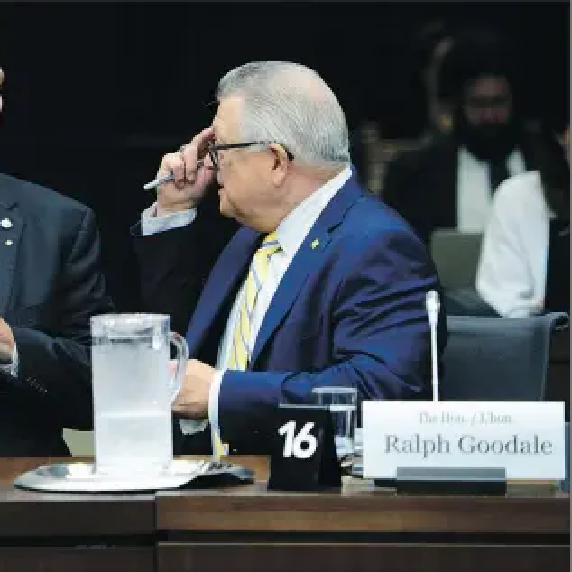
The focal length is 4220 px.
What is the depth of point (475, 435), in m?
5.374
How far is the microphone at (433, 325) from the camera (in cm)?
586.0
